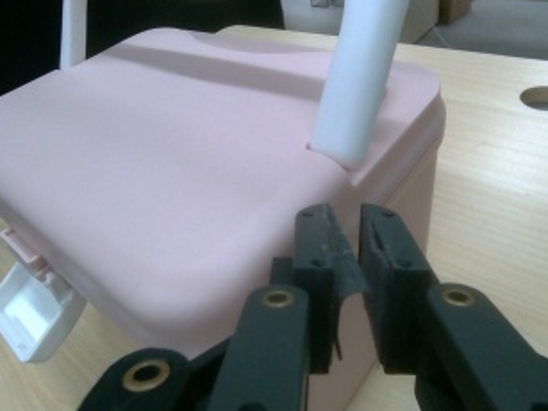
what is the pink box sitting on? a light wooden table
Straight-line distance, point x=475, y=227 to the box at x=181, y=165? Reply in plain English. Straight-line distance, point x=475, y=227 to the box at x=181, y=165: 22.9 cm.
Tell which is farther away: point x=452, y=88 or point x=143, y=170. Reply in plain English. Ranking point x=452, y=88 and point x=143, y=170 by depth, the farther comes out as point x=452, y=88.
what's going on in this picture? a black robot gripper is right by a pale pink plastic box with a white handle and latch, sitting on a light wooden table.
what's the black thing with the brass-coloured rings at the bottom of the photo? a robot gripper
How far away from the viewer does the latch at x=27, y=311 sit? Reply in plain English. From where the picture was taken, the latch at x=27, y=311 is about 16.5 cm away.
What is the depth value of the box at x=181, y=165? Reply in plain English. From the viewpoint of this photo, the box at x=181, y=165 is 13.5 cm away.
